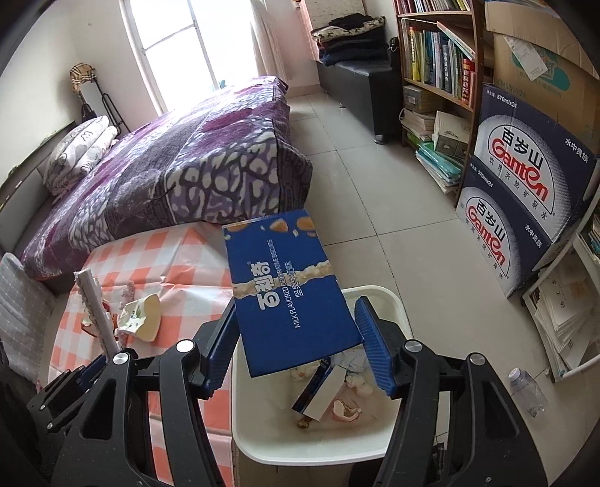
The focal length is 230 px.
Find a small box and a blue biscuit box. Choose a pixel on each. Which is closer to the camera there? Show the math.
Small box: at (319, 390), depth ≈ 41.0 cm
Blue biscuit box: at (285, 285), depth ≈ 11.0 cm
Compare the depths: 11.0 < 41.0
Answer: blue biscuit box
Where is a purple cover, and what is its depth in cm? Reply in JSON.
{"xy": [169, 169], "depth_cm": 49.8}
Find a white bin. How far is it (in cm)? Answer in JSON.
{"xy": [240, 412], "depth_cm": 22.0}
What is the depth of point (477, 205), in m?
0.537
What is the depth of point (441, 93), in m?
0.549
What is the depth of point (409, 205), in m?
0.746
